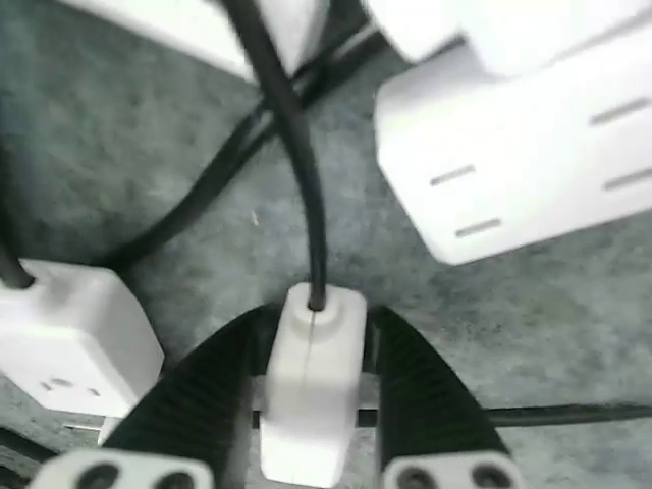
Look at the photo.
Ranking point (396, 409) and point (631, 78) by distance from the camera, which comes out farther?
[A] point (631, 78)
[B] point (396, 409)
[B]

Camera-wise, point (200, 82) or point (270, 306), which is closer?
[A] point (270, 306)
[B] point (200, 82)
[B]

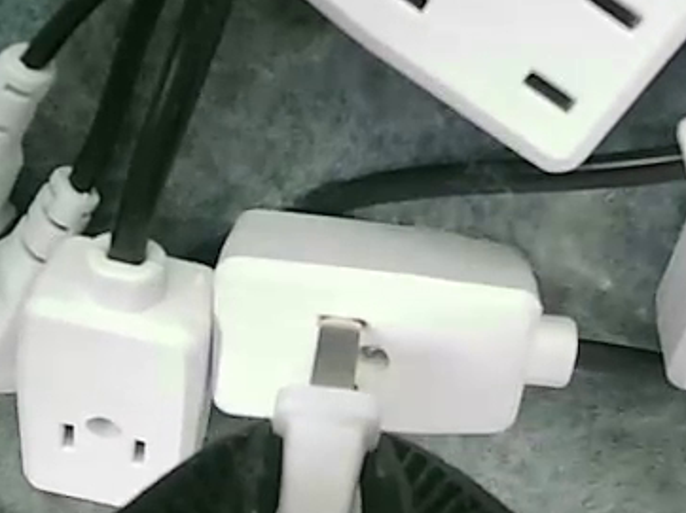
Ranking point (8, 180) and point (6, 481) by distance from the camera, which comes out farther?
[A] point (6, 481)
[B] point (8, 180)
[A]

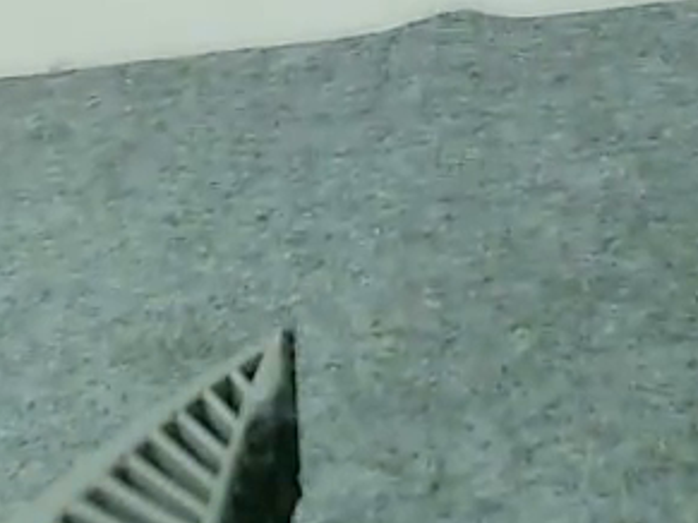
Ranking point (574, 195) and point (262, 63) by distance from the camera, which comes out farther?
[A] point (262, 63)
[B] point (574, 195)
[A]

